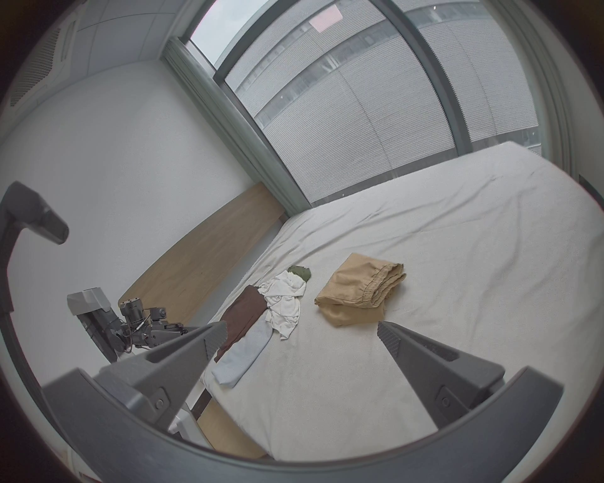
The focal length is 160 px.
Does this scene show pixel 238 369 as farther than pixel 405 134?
No

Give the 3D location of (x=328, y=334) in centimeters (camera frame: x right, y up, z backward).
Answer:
(8.1, -27.0, -44.2)

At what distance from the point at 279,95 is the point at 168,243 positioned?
4.604 ft

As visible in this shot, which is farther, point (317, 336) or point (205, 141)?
point (205, 141)

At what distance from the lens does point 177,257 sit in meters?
0.883

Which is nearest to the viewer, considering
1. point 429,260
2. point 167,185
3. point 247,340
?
point 429,260

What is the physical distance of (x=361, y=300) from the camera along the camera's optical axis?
388mm

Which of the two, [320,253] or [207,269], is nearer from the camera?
[320,253]

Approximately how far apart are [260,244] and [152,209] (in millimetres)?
892

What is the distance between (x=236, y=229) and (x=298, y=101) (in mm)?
1141

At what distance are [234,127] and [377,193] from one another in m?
1.293

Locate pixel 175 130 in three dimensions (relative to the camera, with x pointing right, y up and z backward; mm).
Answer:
(-1061, 942, -990)

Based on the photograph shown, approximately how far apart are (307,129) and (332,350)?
4.744 ft

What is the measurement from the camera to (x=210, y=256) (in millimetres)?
1039

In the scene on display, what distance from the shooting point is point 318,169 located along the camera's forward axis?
1354mm

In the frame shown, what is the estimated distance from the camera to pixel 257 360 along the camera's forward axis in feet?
1.612

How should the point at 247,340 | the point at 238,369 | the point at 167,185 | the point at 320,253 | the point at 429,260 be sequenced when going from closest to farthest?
the point at 429,260 → the point at 238,369 → the point at 247,340 → the point at 320,253 → the point at 167,185

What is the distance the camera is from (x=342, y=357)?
0.361 m

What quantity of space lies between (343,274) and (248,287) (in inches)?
20.94

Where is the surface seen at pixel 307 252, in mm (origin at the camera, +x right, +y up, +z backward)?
(34, -55, -877)

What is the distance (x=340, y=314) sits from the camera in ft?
1.476

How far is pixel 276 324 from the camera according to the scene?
0.567 meters

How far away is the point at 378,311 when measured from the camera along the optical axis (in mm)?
371
